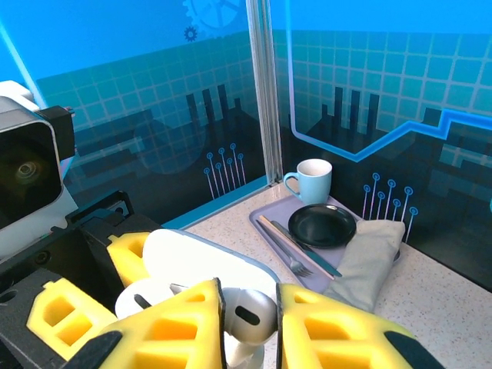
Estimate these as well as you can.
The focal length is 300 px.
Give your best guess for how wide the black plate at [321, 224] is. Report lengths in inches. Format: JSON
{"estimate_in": 5.8}
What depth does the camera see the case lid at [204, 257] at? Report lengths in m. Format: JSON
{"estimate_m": 0.108}
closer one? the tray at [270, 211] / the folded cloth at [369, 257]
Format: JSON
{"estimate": "folded cloth"}
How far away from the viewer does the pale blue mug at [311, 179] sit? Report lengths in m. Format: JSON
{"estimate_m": 0.708}
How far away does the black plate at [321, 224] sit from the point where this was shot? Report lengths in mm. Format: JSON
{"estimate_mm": 699}
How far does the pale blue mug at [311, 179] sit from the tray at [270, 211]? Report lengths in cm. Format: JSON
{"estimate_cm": 13.6}
